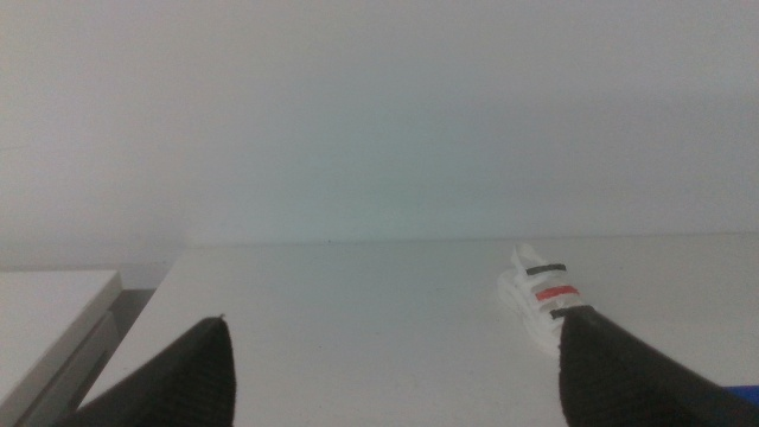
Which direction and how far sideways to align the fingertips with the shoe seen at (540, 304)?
5.3 in right, roughly.
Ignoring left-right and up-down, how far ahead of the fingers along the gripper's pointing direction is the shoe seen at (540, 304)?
11.8 in along the approach axis.
